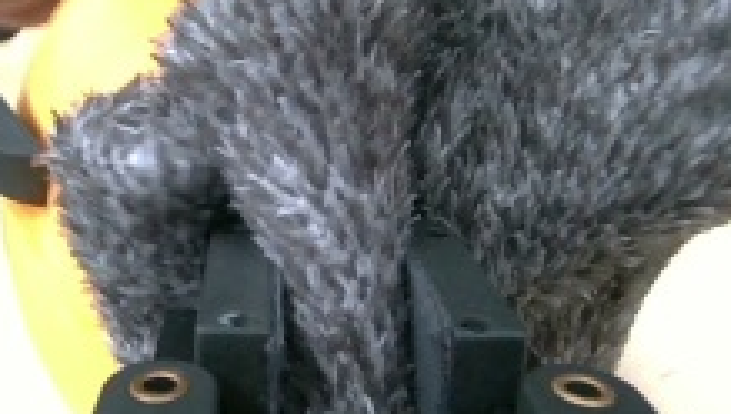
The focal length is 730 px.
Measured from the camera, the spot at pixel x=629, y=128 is 8.8 cm away.
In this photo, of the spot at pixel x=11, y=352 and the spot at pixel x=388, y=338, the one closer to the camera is the spot at pixel x=388, y=338.
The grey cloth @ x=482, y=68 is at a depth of 8.9 cm.
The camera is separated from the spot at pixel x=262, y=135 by 7.6 cm.
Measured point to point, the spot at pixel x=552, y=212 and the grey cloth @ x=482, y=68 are 1.9 cm apart.
